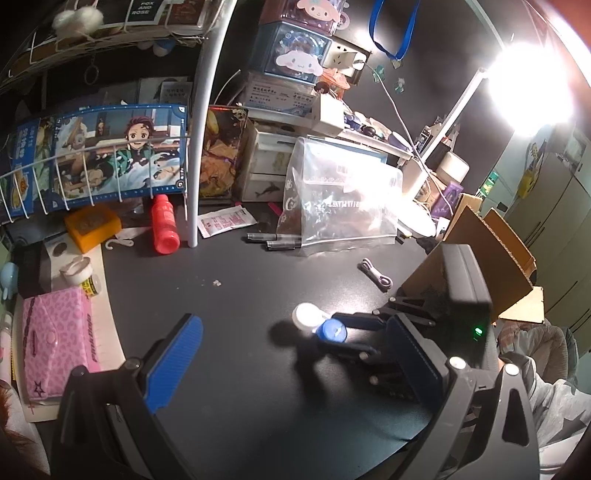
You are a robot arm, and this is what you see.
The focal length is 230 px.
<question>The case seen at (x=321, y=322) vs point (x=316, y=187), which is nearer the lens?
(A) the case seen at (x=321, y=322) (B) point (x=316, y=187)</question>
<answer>(A)</answer>
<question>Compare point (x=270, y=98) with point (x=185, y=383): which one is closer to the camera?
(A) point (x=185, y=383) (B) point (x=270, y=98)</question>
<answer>(A)</answer>
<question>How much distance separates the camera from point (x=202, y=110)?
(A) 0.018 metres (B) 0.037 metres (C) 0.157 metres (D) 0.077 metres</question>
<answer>(C)</answer>
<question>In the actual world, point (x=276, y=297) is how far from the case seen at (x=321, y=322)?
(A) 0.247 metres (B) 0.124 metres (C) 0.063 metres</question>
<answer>(C)</answer>
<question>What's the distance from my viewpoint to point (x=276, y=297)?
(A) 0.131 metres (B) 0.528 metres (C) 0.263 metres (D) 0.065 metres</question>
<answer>(C)</answer>
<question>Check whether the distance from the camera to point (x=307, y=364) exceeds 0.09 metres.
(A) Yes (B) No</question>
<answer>(A)</answer>
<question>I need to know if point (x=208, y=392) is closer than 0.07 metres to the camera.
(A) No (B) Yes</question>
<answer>(A)</answer>
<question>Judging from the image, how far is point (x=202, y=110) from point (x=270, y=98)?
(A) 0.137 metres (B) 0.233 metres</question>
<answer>(A)</answer>
